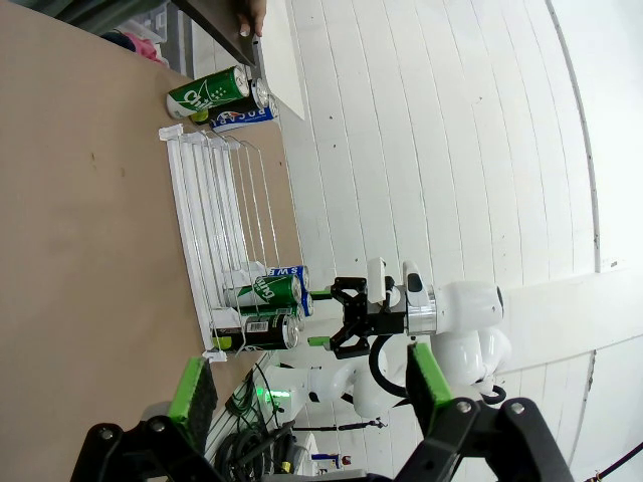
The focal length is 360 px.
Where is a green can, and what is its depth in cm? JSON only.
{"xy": [268, 290], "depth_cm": 61.3}
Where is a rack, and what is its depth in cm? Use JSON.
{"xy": [222, 198], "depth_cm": 68.5}
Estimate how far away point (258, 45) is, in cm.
108.9
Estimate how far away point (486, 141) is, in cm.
188.4
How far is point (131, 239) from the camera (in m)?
0.423
